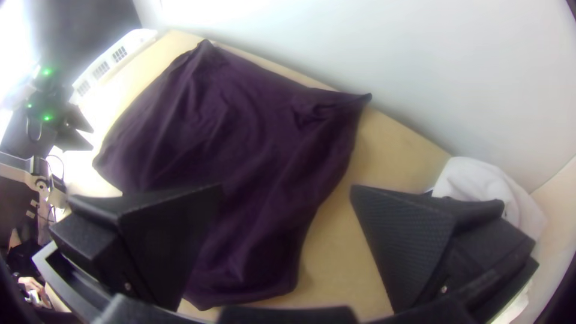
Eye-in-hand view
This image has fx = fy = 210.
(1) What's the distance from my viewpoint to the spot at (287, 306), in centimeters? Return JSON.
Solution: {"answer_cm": 22.9}
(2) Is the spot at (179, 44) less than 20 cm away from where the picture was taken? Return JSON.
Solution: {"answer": false}
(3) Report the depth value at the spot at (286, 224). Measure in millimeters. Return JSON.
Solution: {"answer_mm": 277}
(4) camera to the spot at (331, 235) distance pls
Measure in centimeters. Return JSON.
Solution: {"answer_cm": 29.2}
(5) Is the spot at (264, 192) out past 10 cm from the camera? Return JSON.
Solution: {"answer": true}
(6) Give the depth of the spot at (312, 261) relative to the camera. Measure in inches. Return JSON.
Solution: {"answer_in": 10.6}
